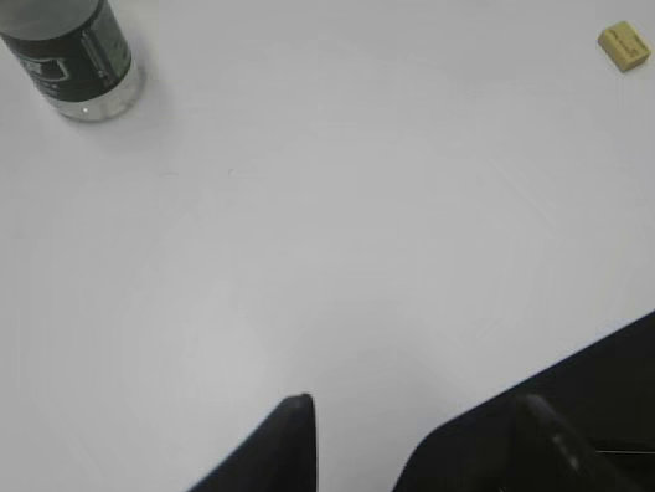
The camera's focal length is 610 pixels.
For alignment with the bottle, the direction of travel is left.
Moving straight along its axis, the tool tip reaches the level of the bottle after 240 millimetres.
To point right at the bottle, the image-frame shift for the gripper is up.
